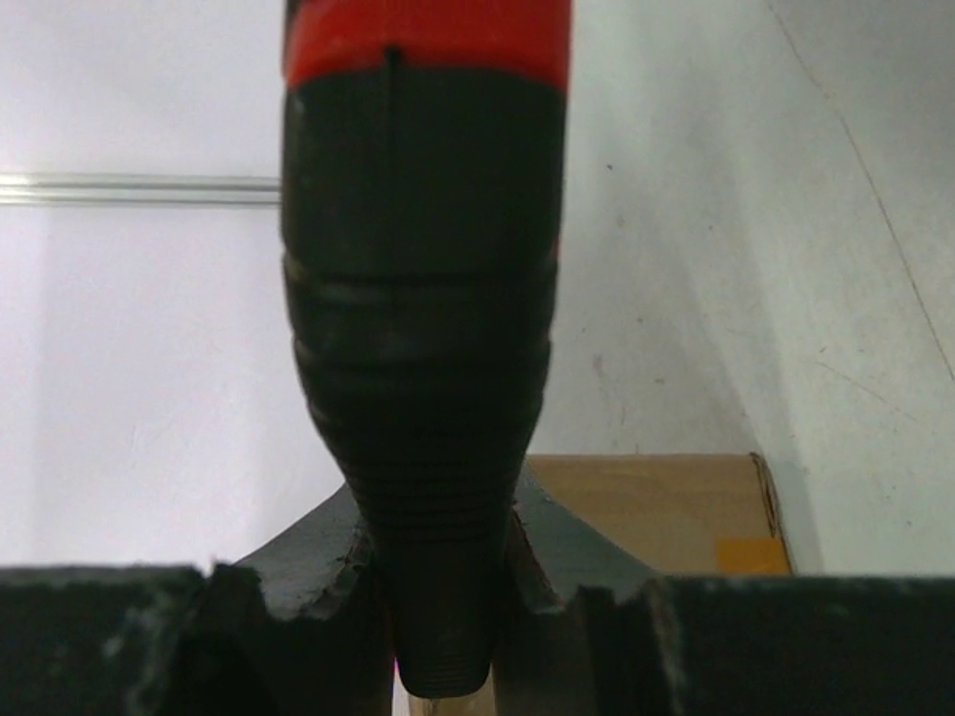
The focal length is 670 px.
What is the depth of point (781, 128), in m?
0.208
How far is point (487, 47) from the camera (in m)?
0.051
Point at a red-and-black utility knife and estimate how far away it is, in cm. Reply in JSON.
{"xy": [428, 78], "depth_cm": 5.1}
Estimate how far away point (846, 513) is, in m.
0.189
